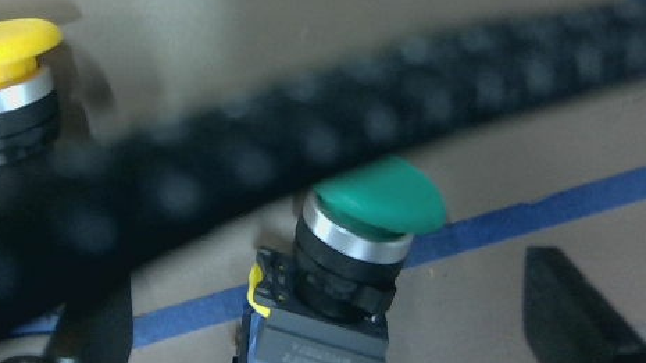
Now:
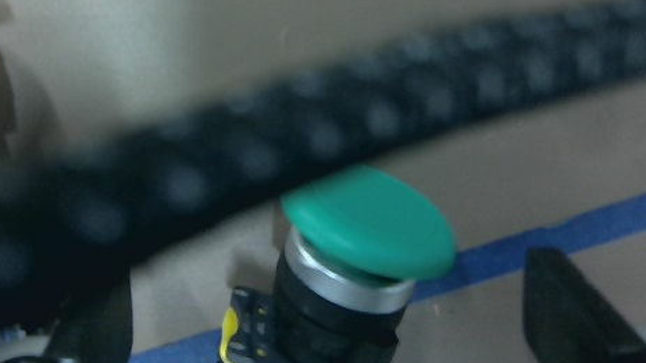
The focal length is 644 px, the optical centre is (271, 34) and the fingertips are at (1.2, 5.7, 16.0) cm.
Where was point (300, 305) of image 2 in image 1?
[316, 257]
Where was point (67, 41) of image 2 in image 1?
[124, 35]
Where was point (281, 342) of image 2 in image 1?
[298, 290]
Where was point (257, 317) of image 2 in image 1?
[278, 272]
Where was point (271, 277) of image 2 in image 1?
[291, 238]
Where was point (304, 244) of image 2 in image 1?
[320, 205]
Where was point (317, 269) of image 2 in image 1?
[330, 226]
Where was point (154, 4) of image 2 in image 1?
[197, 7]
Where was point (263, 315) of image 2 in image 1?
[283, 270]
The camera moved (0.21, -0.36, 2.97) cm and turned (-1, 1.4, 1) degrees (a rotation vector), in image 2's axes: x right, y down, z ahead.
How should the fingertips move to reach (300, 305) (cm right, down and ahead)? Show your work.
In image 1: (316, 257)
Lens distortion: small
Corrected for the turn = (316, 257) rotated by (1, -1.4, -1) degrees = (304, 243)
Parallax in y = 243 - 305 = -62 px
Pixels from centre = 243 - 34 = 209 px
Depth = (focal length * move down - pixels from centre * move ahead) / parallax = (644 * (-0.36) - 209 * 2.97) / (-62) = (-231.84 - 620.73) / (-62) = -852.57 / (-62) = 13.8 cm
Right of the camera = (x - centre x) * depth / focal length = (300 - 271) * 13.8 / 644 = 0.6 cm
Down from the camera = (y - centre y) * depth / focal length = (305 - 34) * 13.8 / 644 = 5.8 cm
Offset = (right, down, depth) - fingertips = (0.6, 5.8, 13.8) - (1.2, 5.7, 16.0) = (-0.6, 0.1, -2.2) cm
Between the fingers? yes
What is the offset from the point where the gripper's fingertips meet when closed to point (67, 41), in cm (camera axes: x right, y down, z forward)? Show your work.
In image 1: (124, 35)
Lens distortion: small
Corrected for the turn = (124, 35) rotated by (1, -1.4, -1) degrees = (107, 26)
Parallax in x = 107 - 67 = 40 px
Pixels from centre = 107 - 271 = -164 px
Depth = (focal length * move right - pixels from centre * move ahead) / parallax = (644 * 0.21 - (-164) * 2.97) / 40 = (135.24 - (-487.08)) / 40 = 622.32 / 40 = 15.6 cm
Right of the camera = (x - centre x) * depth / focal length = (67 - 271) * 15.6 / 644 = -4.9 cm
Down from the camera = (y - centre y) * depth / focal length = (41 - 34) * 15.6 / 644 = 0.2 cm
Offset = (right, down, depth) - fingertips = (-4.9, 0.2, 15.6) - (1.2, 5.7, 16.0) = (-6.1, -5.5, -0.4) cm
Between the fingers? no
